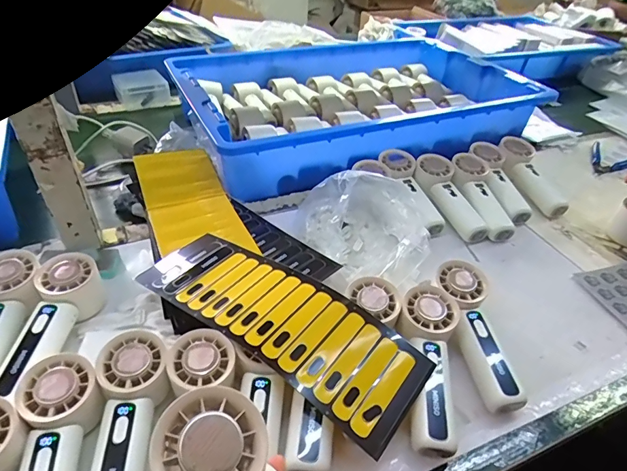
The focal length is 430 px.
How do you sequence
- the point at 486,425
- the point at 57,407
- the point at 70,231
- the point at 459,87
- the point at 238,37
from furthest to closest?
the point at 238,37 > the point at 459,87 > the point at 70,231 > the point at 486,425 > the point at 57,407

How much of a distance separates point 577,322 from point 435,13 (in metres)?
1.941

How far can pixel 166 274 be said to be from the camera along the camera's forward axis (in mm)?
467

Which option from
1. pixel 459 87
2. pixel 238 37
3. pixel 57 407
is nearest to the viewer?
pixel 57 407

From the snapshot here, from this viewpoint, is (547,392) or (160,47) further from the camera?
(160,47)

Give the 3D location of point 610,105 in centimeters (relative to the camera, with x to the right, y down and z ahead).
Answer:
(91.0, -39.7, 130.8)

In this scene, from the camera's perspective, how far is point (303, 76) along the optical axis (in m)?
1.062

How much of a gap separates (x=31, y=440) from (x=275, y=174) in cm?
44.8

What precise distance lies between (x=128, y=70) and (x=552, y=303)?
3.318ft

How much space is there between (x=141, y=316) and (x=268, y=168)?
290 mm

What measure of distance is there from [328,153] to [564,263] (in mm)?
377

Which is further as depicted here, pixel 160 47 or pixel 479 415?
pixel 160 47

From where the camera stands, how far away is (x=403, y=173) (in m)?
0.665

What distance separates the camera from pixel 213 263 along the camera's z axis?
0.484 m

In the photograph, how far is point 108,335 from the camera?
43.9cm

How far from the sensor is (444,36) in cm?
142.5

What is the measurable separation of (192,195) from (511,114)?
24.31 inches

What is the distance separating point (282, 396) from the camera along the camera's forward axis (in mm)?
370

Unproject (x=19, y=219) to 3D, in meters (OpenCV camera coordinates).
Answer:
(-0.423, -0.023, 0.614)

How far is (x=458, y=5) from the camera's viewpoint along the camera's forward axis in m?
1.950

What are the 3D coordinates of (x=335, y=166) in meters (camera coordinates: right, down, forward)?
(0.036, -0.114, 0.702)

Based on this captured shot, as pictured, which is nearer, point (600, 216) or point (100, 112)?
point (600, 216)

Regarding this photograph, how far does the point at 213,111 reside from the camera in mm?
698
